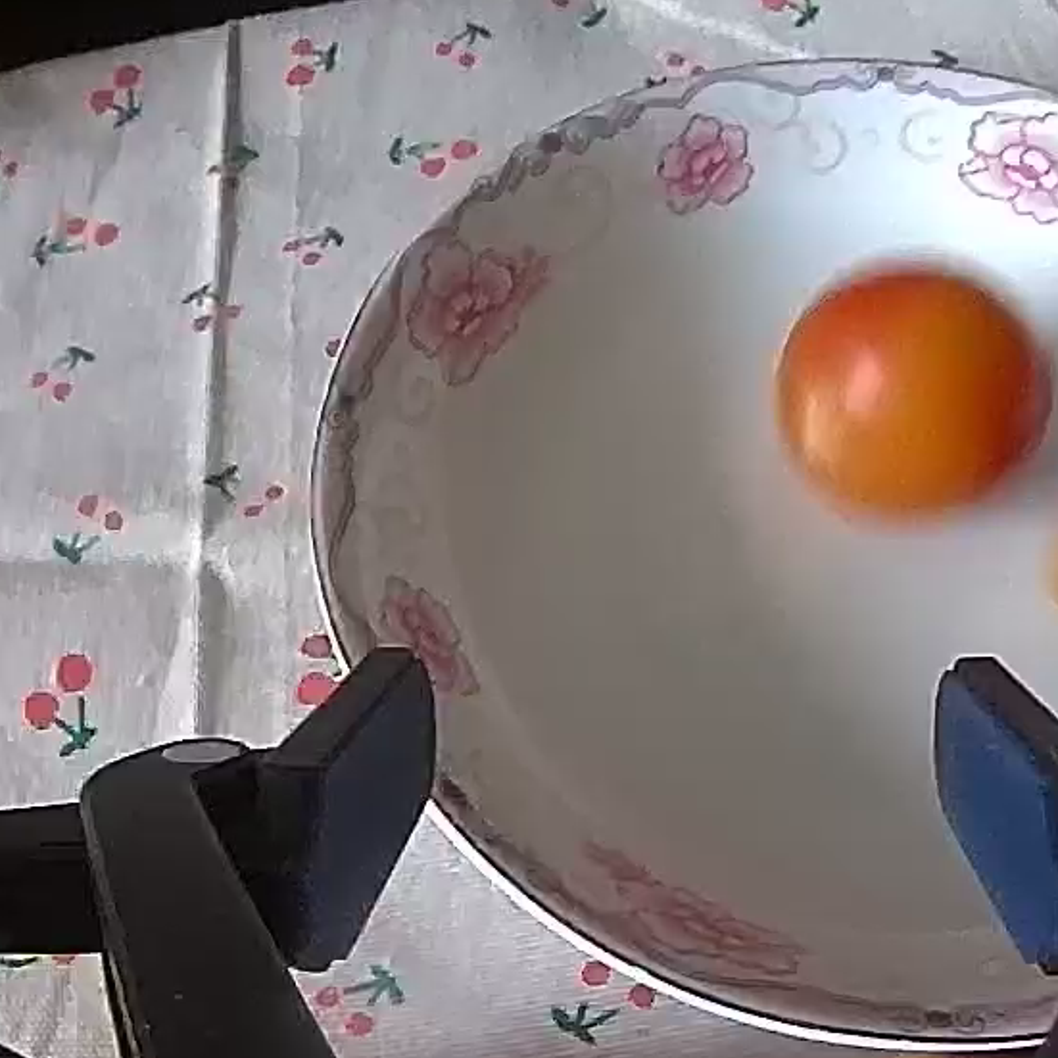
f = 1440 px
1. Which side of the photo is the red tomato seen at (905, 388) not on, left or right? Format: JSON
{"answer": "left"}
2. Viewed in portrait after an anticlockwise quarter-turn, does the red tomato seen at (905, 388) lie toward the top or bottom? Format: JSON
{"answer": "top"}
